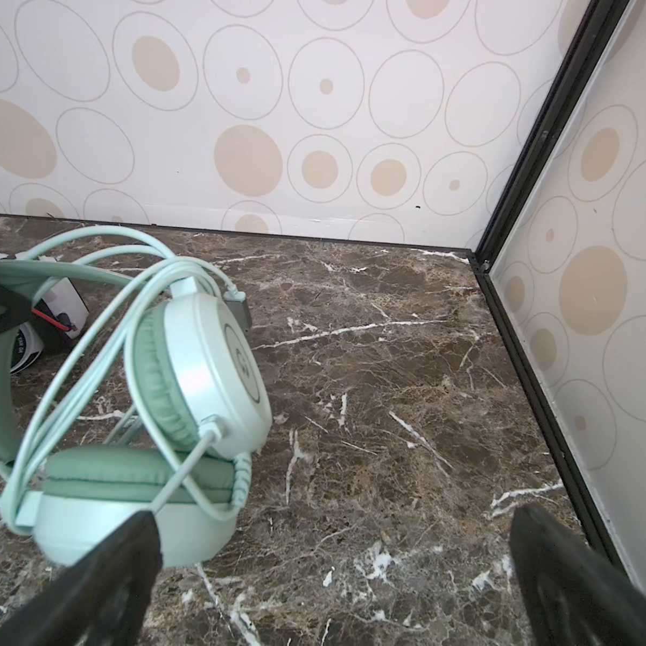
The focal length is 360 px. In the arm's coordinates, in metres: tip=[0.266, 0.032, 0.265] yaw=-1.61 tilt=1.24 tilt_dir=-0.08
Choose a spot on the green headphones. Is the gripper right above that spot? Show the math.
Green headphones: pixel (200, 409)
Where the gripper would land: (303, 637)
Offset right in the image: about -0.057 m
Offset up in the image: about 0.061 m
Image right, in the arm's axes = (cos(yaw), sin(yaw)) = (cos(-1.61), sin(-1.61)) = (-0.039, -0.999)
Image up, in the arm's axes = (-sin(yaw), cos(yaw)) = (0.999, -0.039)
Move = offset right * image right + offset up * image up = -0.057 * (-0.039, -0.999) + 0.061 * (0.999, -0.039) = (0.063, 0.055) m
New position = tip + move = (0.266, 0.032) + (0.063, 0.055) = (0.329, 0.087) m
Distance to move = sqrt(0.063^2 + 0.055^2) = 0.084 m
Lined up (within 0.02 m)? 0.084 >= 0.02, so no
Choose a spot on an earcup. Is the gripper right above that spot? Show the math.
Earcup: pixel (153, 371)
Where the gripper would land: (303, 637)
Offset right in the image: about -0.081 m
Offset up in the image: about 0.074 m
Image right, in the arm's axes = (cos(yaw), sin(yaw)) = (cos(-1.61), sin(-1.61)) = (-0.039, -0.999)
Image up, in the arm's axes = (-sin(yaw), cos(yaw)) = (0.999, -0.039)
Move = offset right * image right + offset up * image up = -0.081 * (-0.039, -0.999) + 0.074 * (0.999, -0.039) = (0.077, 0.078) m
New position = tip + move = (0.266, 0.032) + (0.077, 0.078) = (0.343, 0.110) m
Distance to move = sqrt(0.077^2 + 0.078^2) = 0.110 m
Lined up (within 0.02 m)? 0.110 >= 0.02, so no
